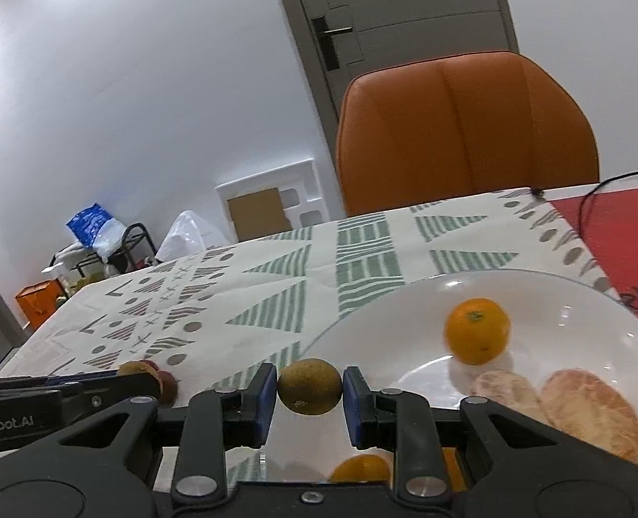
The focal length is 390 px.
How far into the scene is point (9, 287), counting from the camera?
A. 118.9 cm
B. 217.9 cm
B
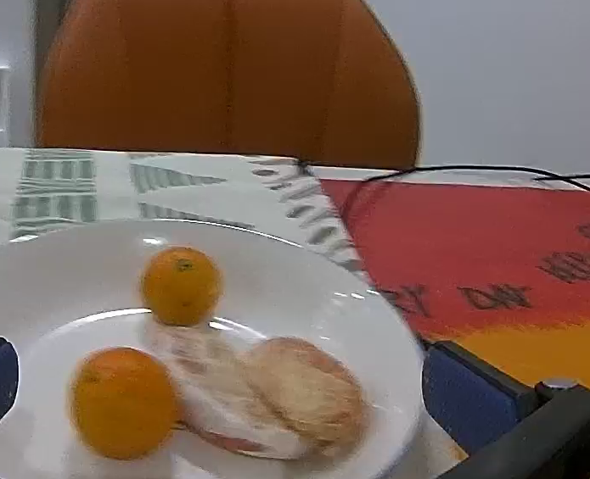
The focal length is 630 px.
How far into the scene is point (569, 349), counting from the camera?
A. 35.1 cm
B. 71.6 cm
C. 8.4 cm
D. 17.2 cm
A
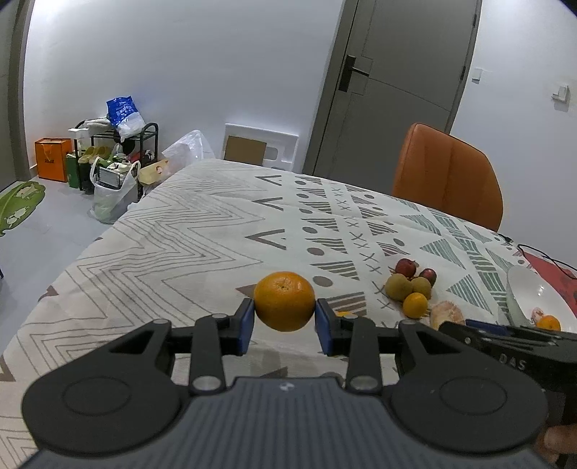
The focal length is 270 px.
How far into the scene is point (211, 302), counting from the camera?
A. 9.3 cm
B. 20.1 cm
B
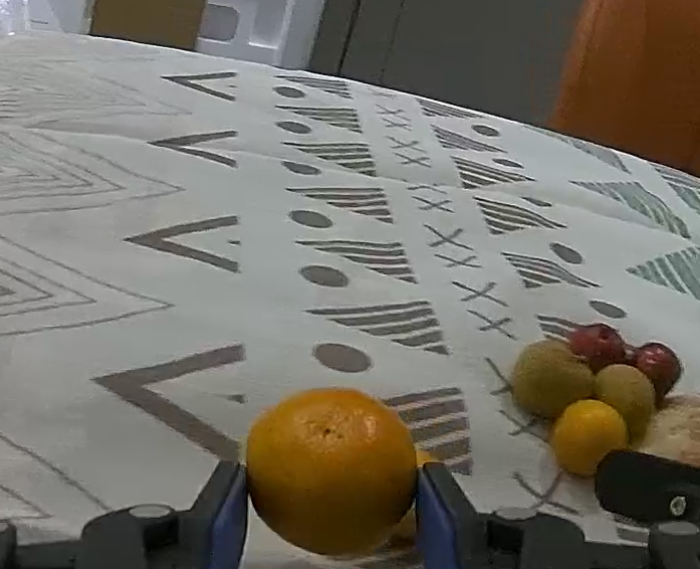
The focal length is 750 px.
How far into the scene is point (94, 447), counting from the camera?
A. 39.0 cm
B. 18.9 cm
B
